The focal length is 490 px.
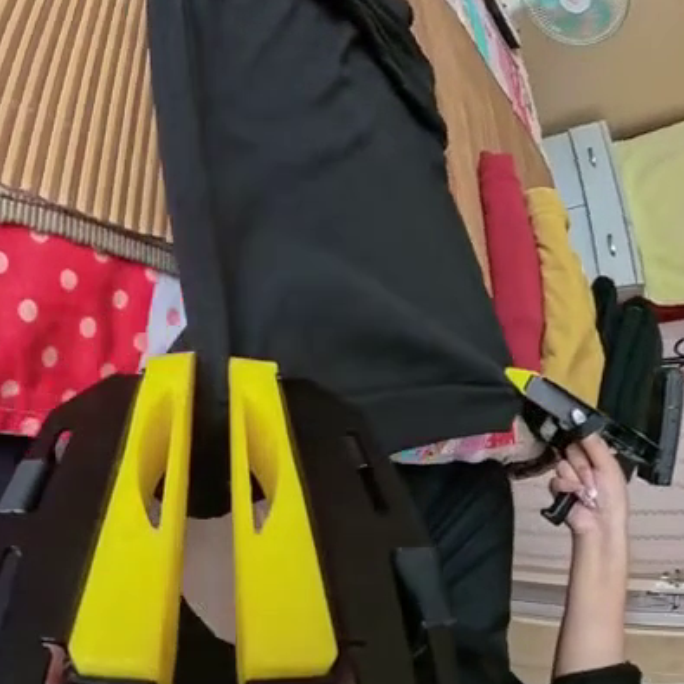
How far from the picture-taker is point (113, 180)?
20.5 cm

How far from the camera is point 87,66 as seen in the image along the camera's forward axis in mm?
200

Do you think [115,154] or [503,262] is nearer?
[115,154]

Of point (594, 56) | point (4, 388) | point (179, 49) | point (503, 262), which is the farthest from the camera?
point (594, 56)

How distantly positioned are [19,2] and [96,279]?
152mm

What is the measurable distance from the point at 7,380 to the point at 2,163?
0.299ft

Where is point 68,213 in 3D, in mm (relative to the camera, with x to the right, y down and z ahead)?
(-114, -57, 181)

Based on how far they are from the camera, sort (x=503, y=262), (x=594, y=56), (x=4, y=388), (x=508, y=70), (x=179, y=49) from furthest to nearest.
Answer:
1. (x=594, y=56)
2. (x=508, y=70)
3. (x=503, y=262)
4. (x=179, y=49)
5. (x=4, y=388)

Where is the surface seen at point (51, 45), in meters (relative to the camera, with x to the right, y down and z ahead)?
(-0.132, -0.148, 0.183)

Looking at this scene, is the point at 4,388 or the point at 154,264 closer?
the point at 4,388

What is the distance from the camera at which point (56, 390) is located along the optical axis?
0.180m

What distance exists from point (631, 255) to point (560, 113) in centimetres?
80.3

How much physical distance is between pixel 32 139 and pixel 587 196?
8.740ft

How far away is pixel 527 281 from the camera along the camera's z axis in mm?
692

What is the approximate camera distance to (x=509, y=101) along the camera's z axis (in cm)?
126.2

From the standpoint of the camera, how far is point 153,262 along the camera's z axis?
0.721ft

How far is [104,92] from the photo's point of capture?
0.679 feet

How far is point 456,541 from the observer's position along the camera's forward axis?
0.611 m

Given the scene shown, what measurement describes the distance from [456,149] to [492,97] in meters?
0.496

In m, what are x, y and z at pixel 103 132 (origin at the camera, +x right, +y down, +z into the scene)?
(-0.110, -0.104, 0.204)

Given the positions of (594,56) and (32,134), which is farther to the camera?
(594,56)

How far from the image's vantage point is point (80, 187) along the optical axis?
0.621ft

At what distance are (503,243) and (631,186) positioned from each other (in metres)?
2.212
